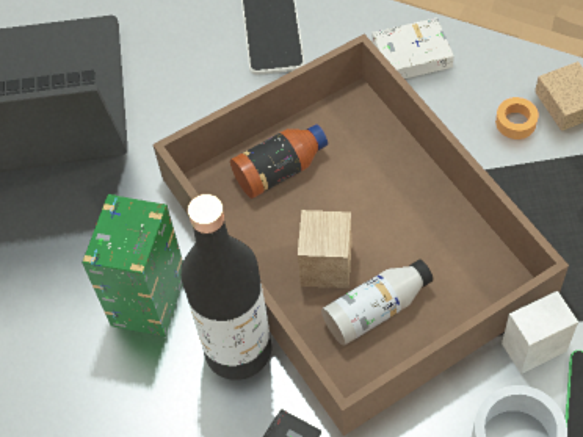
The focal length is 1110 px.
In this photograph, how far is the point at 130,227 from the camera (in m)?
1.167

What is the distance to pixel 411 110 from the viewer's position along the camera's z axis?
4.426 feet

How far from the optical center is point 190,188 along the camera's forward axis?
1.279 m

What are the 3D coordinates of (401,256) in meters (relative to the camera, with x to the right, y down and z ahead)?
(0.130, 0.044, 1.300)

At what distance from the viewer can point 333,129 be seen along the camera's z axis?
1399 mm

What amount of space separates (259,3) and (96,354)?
0.536 metres

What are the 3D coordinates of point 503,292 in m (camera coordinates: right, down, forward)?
(0.246, 0.085, 1.267)

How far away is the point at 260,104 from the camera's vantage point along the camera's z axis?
1.357 m

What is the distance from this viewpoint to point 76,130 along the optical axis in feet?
4.259

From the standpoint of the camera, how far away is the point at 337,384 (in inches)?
48.07

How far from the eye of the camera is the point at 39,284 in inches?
51.67

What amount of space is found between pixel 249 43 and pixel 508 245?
1.460ft

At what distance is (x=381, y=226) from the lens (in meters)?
1.322

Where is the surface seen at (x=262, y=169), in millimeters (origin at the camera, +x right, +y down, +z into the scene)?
(-34, -57, 1315)
